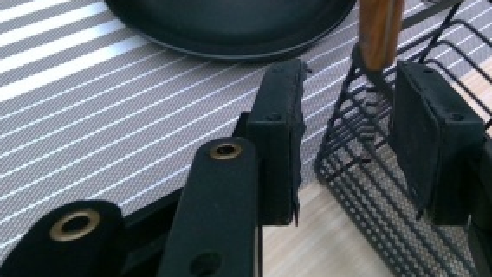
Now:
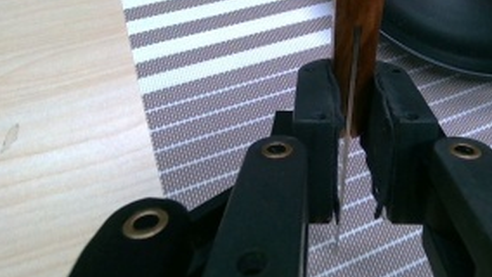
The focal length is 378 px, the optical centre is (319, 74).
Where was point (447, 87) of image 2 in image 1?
[227, 76]
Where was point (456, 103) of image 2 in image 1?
[236, 87]
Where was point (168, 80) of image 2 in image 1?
out of view
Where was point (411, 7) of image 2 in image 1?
[194, 11]
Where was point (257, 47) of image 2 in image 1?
[38, 72]
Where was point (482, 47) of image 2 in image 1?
[258, 34]
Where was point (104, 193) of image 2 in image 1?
out of view
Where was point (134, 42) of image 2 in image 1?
out of view
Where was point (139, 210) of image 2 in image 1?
on the gripper
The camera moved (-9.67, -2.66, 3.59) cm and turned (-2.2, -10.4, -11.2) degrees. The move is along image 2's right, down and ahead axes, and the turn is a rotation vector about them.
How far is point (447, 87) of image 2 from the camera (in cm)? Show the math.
In image 1: (227, 76)
Lens distortion: small
With the camera's turn undone = (227, 76) rotated by (2.2, 10.4, 11.2) degrees = (300, 51)
Parallax in x = 300 - 447 = -147 px
Pixels from centre = 300 - 319 = -19 px
Depth = (focal length * move right - pixels from centre * move ahead) / parallax = (378 * (-9.67) - (-19) * 3.59) / (-147) = (-3655.26 - (-68.21)) / (-147) = -3587.05 / (-147) = 24.4 cm
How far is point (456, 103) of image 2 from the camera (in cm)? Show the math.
In image 1: (236, 87)
Lens distortion: small
With the camera's turn undone = (236, 87) rotated by (2.2, 10.4, 11.2) degrees = (306, 63)
Parallax in x = 306 - 456 = -150 px
Pixels from centre = 306 - 319 = -13 px
Depth = (focal length * move right - pixels from centre * move ahead) / parallax = (378 * (-9.67) - (-13) * 3.59) / (-150) = (-3655.26 - (-46.67)) / (-150) = -3608.59 / (-150) = 24.1 cm
